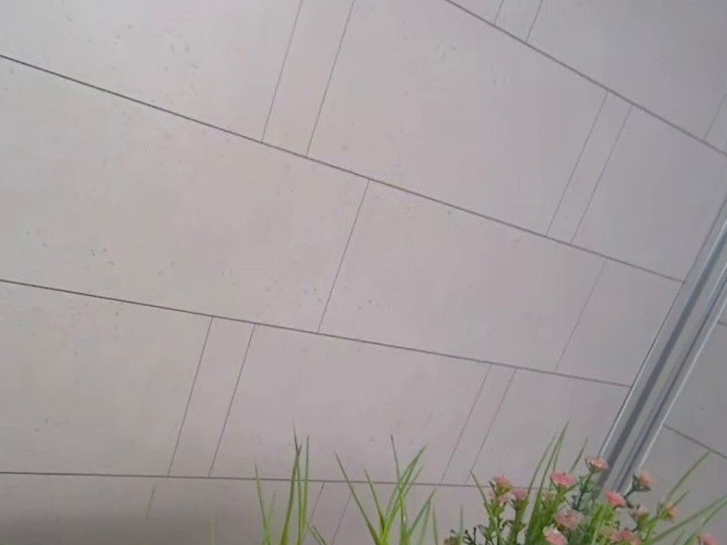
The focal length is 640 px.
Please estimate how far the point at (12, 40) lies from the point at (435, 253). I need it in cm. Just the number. 34.0
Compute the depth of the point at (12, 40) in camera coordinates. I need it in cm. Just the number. 32.7
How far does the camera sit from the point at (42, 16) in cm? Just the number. 33.3
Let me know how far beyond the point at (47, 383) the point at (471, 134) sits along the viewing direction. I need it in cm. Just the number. 13.5
